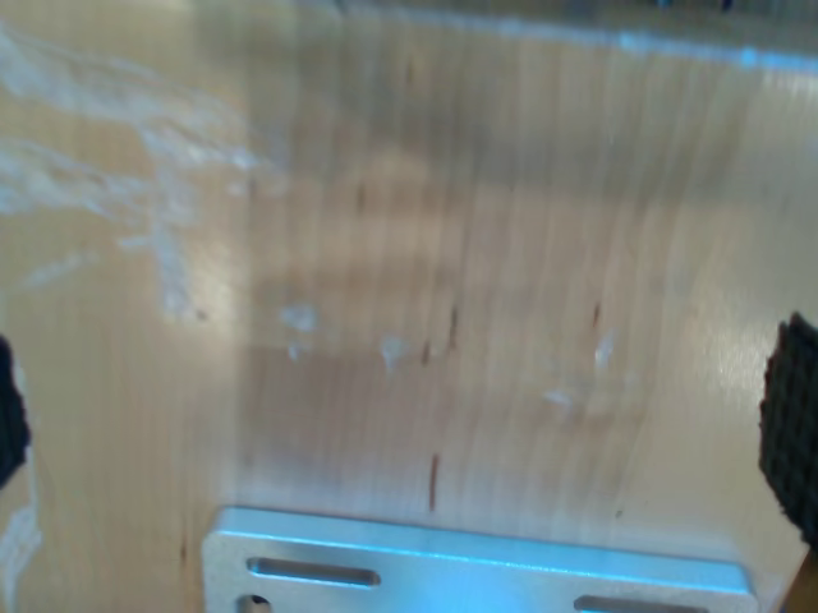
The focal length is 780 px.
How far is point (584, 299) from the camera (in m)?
0.157
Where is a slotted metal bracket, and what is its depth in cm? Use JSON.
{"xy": [473, 562], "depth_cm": 18.7}
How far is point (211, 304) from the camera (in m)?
0.164
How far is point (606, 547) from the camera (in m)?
0.190
